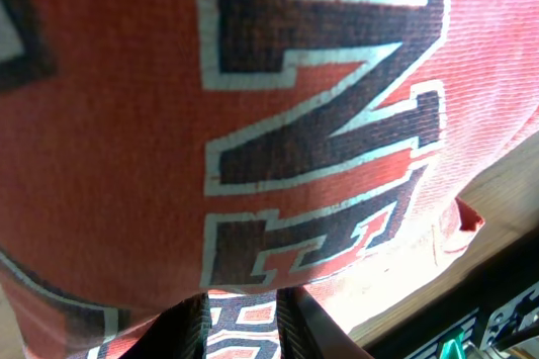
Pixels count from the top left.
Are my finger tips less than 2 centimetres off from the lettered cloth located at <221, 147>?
Nope
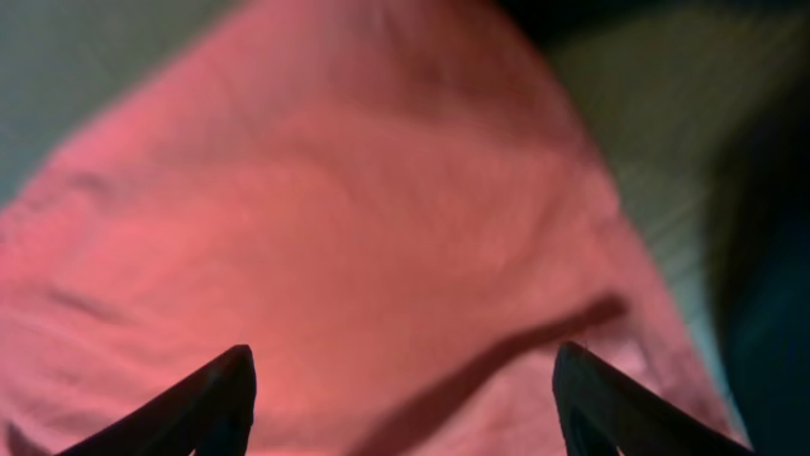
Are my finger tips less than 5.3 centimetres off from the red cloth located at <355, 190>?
Nope
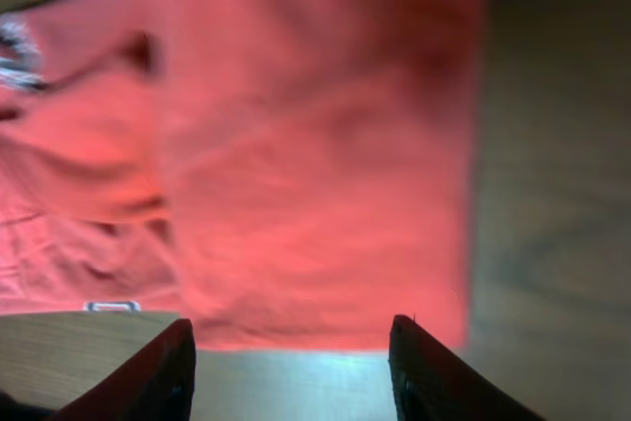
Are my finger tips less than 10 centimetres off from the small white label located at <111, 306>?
Nope
